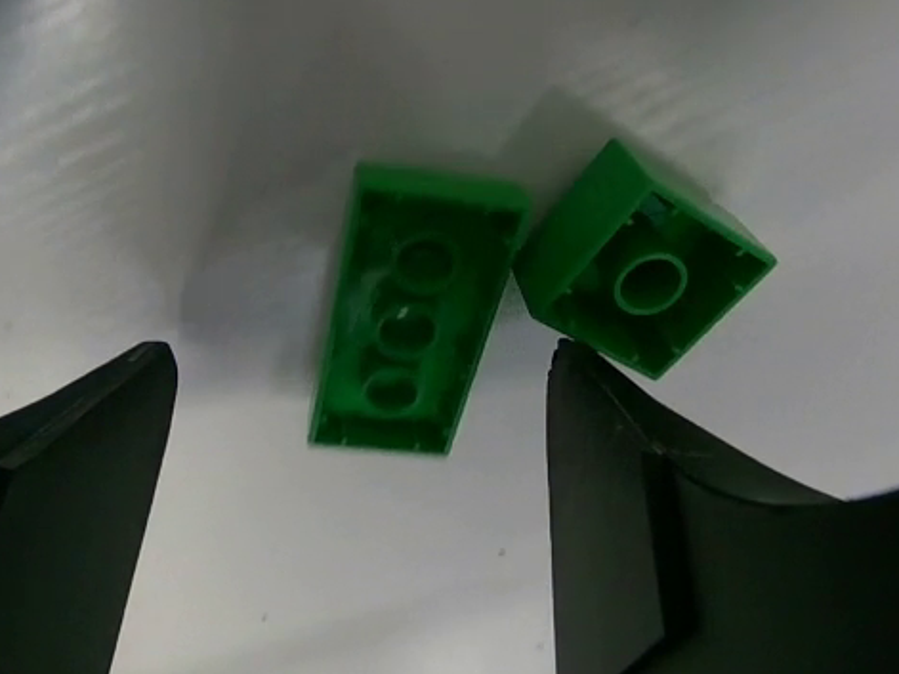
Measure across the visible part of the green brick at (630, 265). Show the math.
Actual size ≈ 3.6 cm
Edge pixels: (557, 203), (707, 330)
Apparent size = √((707 - 557)² + (330 - 203)²) = 197 px
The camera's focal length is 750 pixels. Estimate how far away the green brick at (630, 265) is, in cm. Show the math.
Distance = focal length × actual size / apparent size = 750 × 3.6 / 197 = 13.7 cm
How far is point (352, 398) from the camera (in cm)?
16.1
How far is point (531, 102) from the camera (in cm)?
13.6
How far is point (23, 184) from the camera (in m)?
0.139
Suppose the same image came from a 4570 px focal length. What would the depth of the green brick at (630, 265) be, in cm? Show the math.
Distance = focal length × actual size / apparent size = 4570 × 3.6 / 197 = 83.5 cm
